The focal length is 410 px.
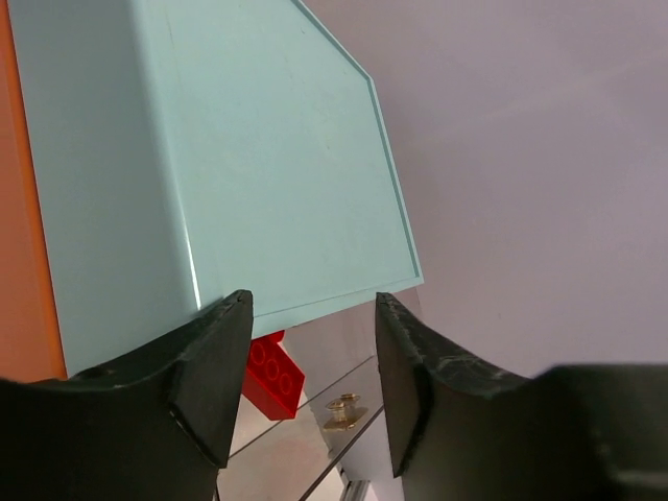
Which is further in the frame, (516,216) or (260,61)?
(516,216)

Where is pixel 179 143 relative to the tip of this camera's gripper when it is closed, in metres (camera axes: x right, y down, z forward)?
(-0.049, -0.058, 0.002)

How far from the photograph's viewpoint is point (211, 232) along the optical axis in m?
0.15

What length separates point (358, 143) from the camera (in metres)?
0.36

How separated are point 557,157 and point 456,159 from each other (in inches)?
4.28

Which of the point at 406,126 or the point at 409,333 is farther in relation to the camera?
the point at 406,126

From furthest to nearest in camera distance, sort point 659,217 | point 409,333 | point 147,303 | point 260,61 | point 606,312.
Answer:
point 606,312 > point 659,217 > point 260,61 > point 147,303 > point 409,333

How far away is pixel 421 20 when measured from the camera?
45.6 centimetres

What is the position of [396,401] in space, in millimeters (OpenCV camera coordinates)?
(16, 34, 95)

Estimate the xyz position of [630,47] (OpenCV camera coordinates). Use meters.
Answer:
(0.302, -0.205, 0.402)

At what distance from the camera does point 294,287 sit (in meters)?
0.20

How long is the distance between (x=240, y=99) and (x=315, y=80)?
120 millimetres

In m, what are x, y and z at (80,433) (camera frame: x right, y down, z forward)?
(-0.031, 0.023, 0.052)

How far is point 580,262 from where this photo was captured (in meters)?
0.48

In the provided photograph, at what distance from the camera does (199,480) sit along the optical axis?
0.296 ft

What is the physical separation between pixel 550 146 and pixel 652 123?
9.3cm

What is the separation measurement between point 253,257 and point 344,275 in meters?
0.10

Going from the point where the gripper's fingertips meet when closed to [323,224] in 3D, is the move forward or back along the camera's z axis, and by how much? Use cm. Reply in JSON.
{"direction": "forward", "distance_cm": 9.9}

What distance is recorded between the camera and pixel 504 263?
1.670 ft

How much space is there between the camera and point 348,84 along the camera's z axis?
0.37 meters

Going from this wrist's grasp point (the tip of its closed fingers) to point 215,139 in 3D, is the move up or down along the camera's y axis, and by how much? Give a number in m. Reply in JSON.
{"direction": "up", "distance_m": 0.066}

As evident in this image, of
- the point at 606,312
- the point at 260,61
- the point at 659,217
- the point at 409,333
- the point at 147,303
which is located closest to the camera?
the point at 409,333

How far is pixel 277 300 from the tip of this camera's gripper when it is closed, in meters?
0.04

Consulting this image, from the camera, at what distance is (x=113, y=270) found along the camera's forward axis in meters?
0.15

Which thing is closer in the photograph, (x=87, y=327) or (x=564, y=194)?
(x=87, y=327)

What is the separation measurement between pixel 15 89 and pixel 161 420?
0.611ft

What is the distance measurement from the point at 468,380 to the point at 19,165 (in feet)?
0.65
